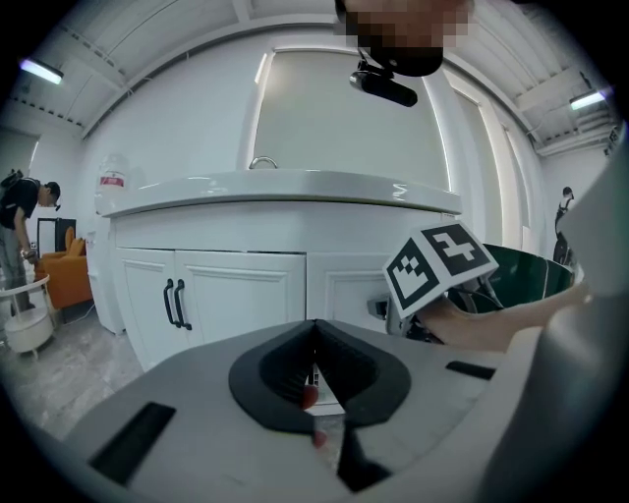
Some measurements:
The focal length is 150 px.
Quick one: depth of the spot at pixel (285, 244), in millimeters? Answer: 258 mm from the camera.
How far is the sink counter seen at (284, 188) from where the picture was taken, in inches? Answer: I'd estimate 9.1 in.
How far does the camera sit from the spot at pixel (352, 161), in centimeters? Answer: Close to 85.1 cm.
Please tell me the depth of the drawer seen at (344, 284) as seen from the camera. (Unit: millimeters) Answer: 260 mm or so.
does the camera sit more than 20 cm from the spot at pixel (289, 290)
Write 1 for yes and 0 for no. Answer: 1
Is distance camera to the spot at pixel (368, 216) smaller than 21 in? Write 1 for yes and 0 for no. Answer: 1
